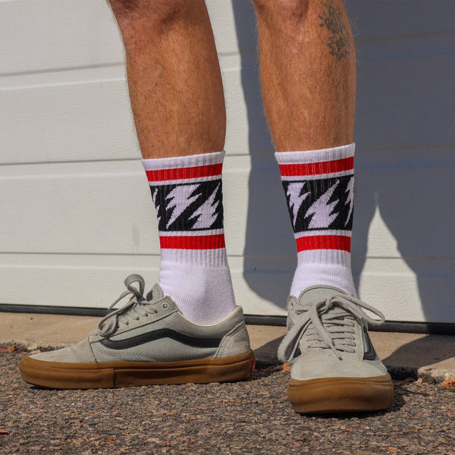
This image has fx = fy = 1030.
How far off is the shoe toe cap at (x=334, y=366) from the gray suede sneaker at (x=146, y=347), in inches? 10.3 in
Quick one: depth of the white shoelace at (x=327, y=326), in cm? 122.1 cm
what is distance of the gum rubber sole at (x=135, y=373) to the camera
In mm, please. 1310 mm
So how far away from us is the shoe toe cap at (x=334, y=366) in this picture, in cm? 116.6 cm
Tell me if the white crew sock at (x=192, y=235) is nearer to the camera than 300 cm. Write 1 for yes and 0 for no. 1
